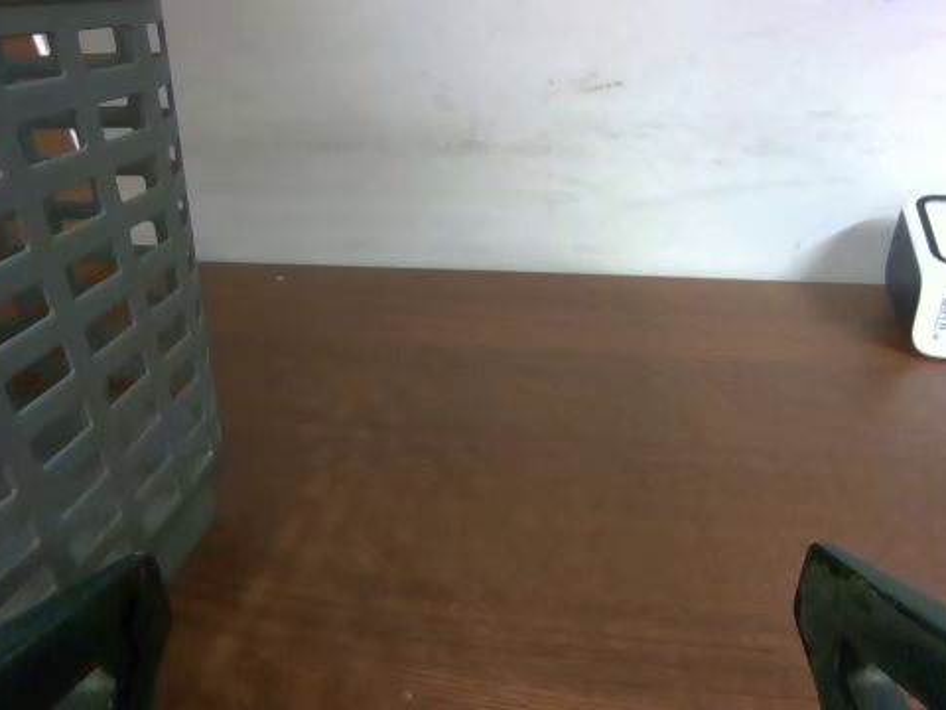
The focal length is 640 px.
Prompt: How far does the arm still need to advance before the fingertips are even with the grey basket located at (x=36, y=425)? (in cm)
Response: 10.2

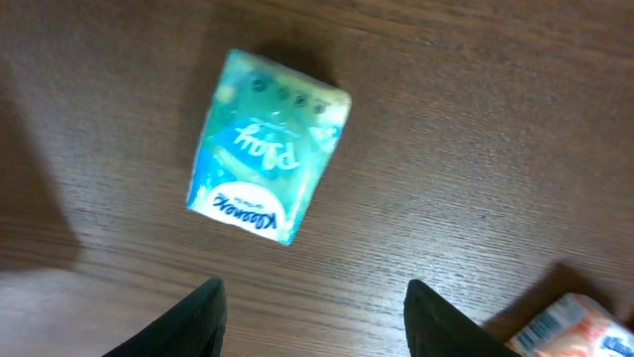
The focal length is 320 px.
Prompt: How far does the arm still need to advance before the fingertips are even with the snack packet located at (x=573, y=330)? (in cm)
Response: 5.7

